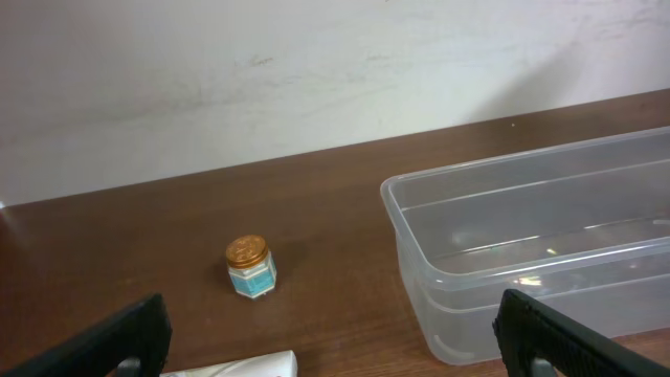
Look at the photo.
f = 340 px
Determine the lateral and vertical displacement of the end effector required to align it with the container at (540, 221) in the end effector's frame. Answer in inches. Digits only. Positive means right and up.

8.1, -4.2

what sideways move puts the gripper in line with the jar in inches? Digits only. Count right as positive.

-3.0

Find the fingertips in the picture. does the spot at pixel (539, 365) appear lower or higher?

lower

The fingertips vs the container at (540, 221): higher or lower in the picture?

lower

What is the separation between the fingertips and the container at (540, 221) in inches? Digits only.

12.6

